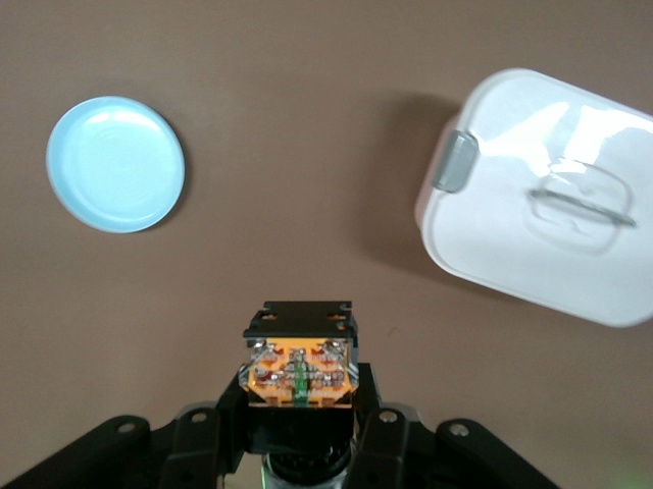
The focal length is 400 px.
Q1. From this photo, how wide is the light-blue plate near (114, 158)?
[A] 0.11 metres
[B] 0.33 metres
[C] 0.19 metres
[D] 0.06 metres
A1. C

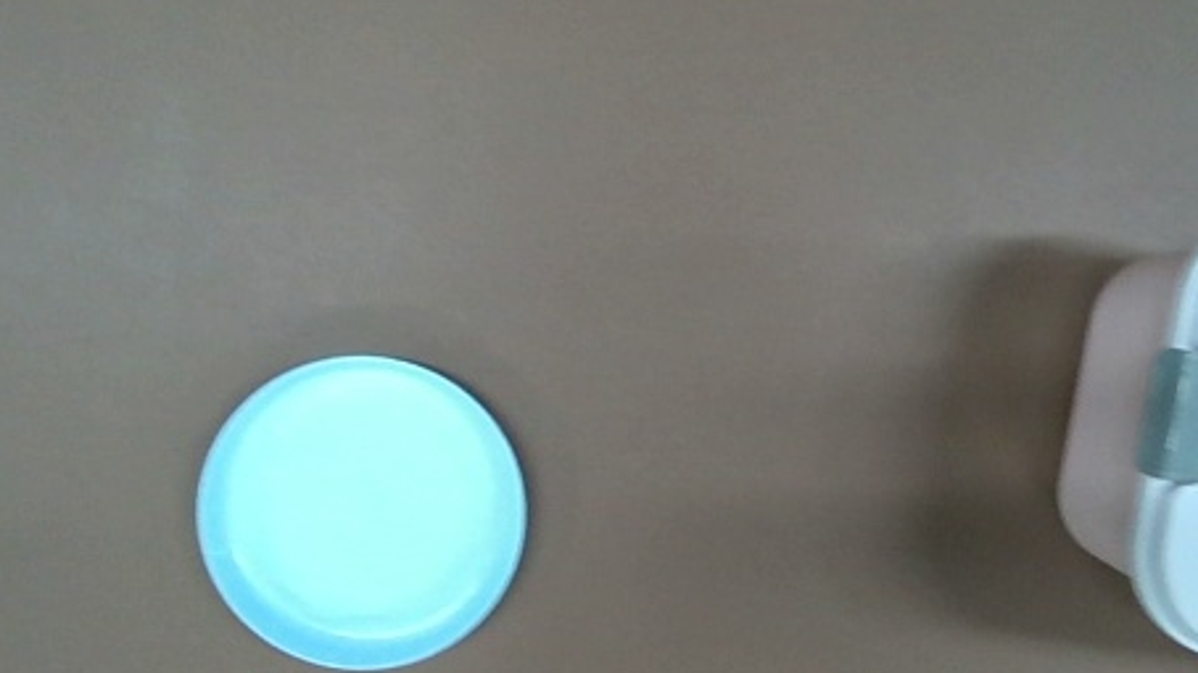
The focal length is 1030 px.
Q2. From this photo, how wide is the blue plate near (362, 502)?
[A] 0.09 metres
[B] 0.04 metres
[C] 0.39 metres
[D] 0.19 metres
A2. D

